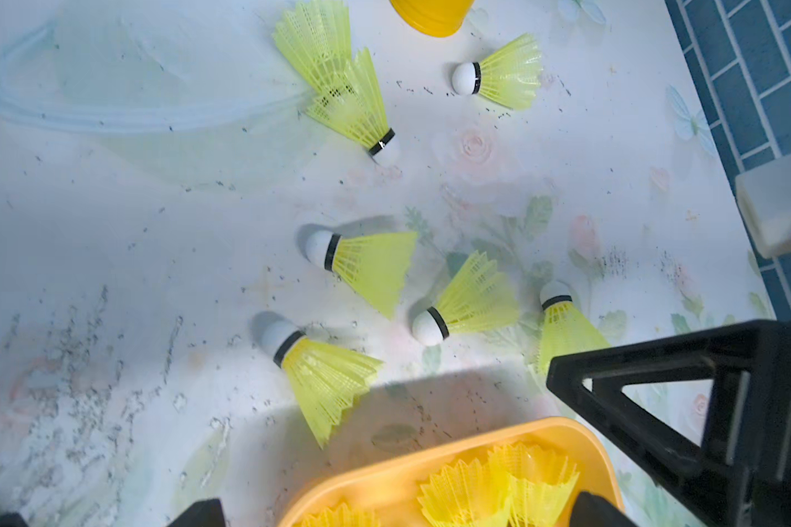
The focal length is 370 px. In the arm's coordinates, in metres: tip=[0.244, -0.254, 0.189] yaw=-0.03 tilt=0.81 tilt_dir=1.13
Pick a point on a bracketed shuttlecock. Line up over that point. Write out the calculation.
Bracketed shuttlecock: at (465, 496)
Spot straight below the gripper: (295, 434)
Gap right in the picture: about 0.108 m
Gap up in the picture: about -0.037 m
Picture right, in the arm's axes = (cos(yaw), sin(yaw)) = (cos(-0.03), sin(-0.03)) = (1.000, -0.030)
Picture up, in the arm's axes = (-sin(yaw), cos(yaw)) = (0.030, 1.000)
Move = gap right * picture right + gap up * picture up = 0.108 * (1.000, -0.030) + (-0.037) * (0.030, 1.000) = (0.107, -0.040) m
New position = tip + move = (0.244, -0.254) + (0.107, -0.040) = (0.351, -0.294) m
Length of the move = sqrt(0.107^2 + (-0.040)^2) = 0.114 m
Already lined up (within 0.02 m)? 0.114 >= 0.02, so no
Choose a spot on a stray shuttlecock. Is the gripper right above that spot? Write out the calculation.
Stray shuttlecock: at (370, 261)
Spot straight below the gripper: (295, 434)
Gap right in the picture: about 0.039 m
Gap up in the picture: about 0.111 m
Picture right, in the arm's axes = (cos(yaw), sin(yaw)) = (cos(-0.03), sin(-0.03)) = (1.000, -0.030)
Picture up, in the arm's axes = (-sin(yaw), cos(yaw)) = (0.030, 1.000)
Move = gap right * picture right + gap up * picture up = 0.039 * (1.000, -0.030) + 0.111 * (0.030, 1.000) = (0.042, 0.110) m
New position = tip + move = (0.244, -0.254) + (0.042, 0.110) = (0.286, -0.144) m
Length of the move = sqrt(0.042^2 + 0.110^2) = 0.118 m
Lined up (within 0.02 m)? 0.118 >= 0.02, so no
